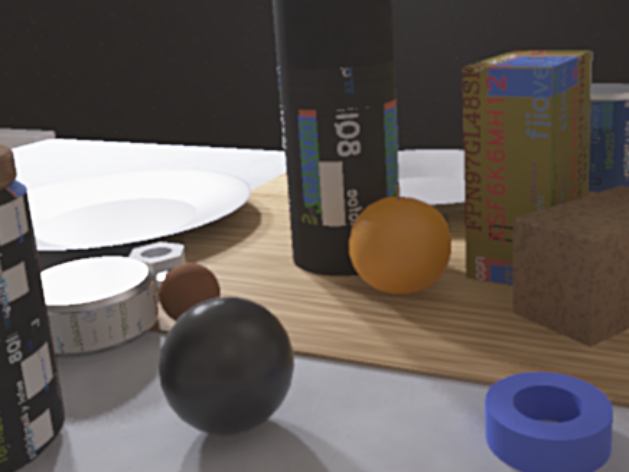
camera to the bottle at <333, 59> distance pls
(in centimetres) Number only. 50.2
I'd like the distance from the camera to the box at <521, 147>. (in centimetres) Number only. 48.0
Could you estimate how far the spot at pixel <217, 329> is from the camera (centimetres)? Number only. 35.0
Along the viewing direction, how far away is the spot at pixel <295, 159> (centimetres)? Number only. 54.2
